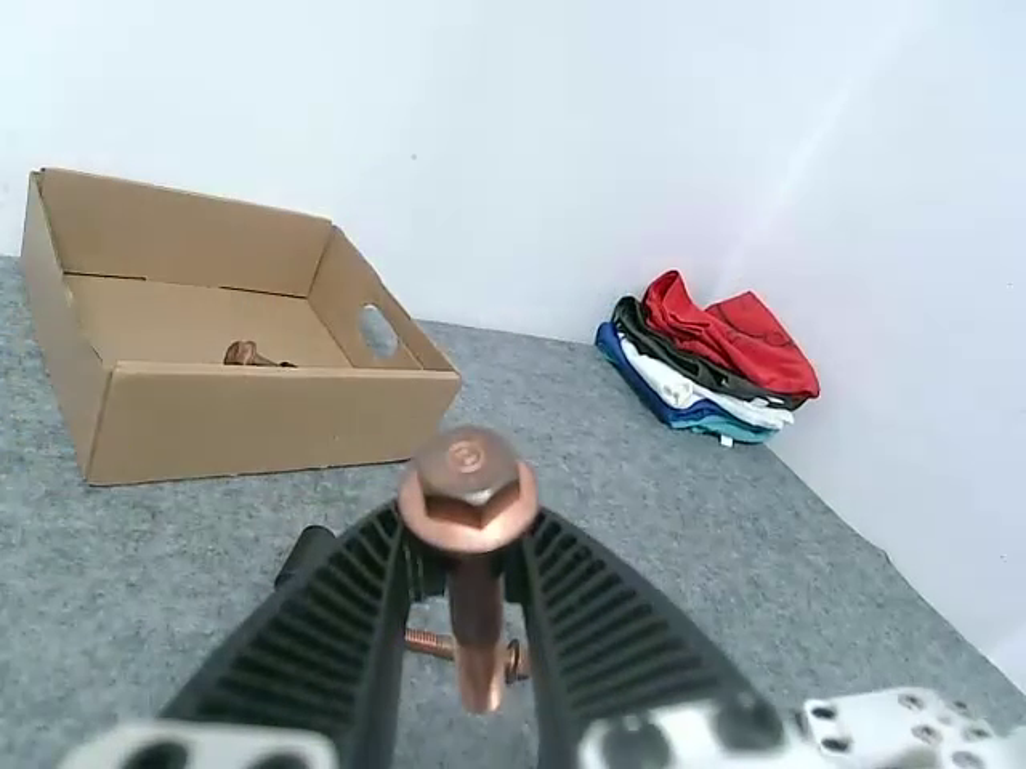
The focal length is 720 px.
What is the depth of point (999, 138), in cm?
60.8
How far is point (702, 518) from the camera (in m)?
0.575
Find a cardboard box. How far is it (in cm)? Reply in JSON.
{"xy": [242, 420], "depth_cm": 35.0}
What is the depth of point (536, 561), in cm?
10.7
